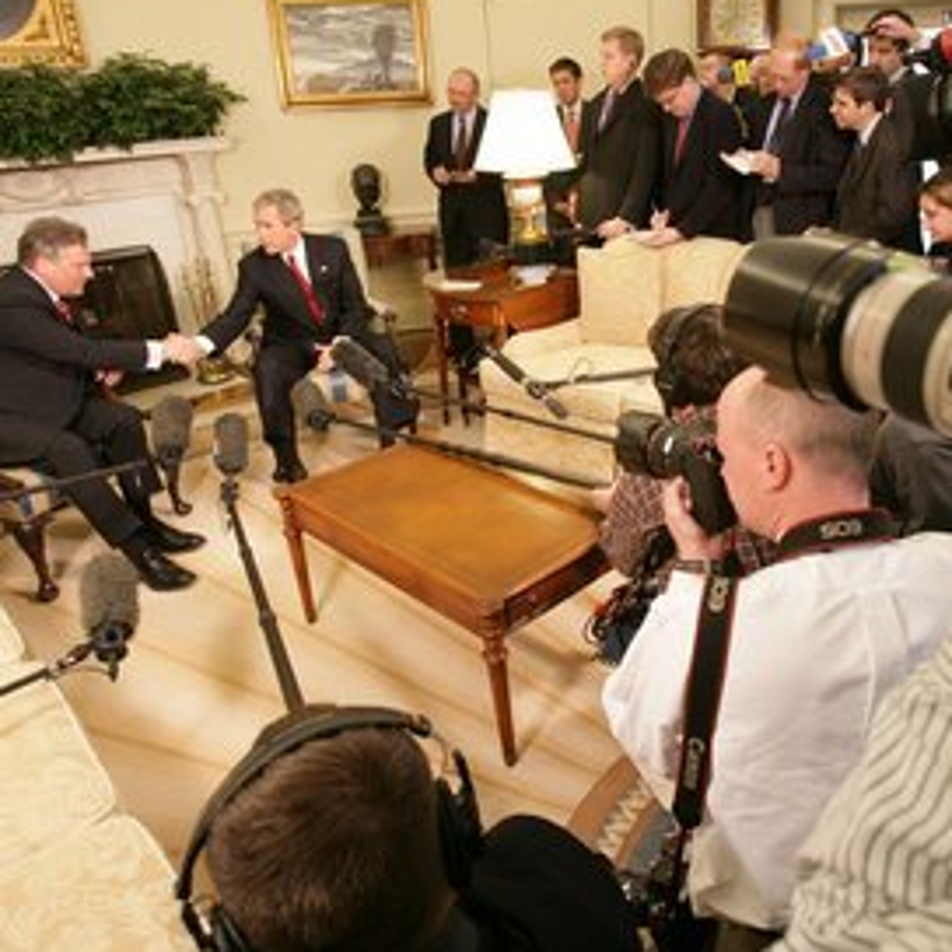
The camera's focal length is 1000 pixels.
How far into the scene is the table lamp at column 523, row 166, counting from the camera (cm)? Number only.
446.1
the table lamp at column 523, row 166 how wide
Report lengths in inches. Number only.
17.2
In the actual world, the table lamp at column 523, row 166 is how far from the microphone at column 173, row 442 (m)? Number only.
2.402
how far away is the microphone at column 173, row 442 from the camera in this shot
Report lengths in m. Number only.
2.440
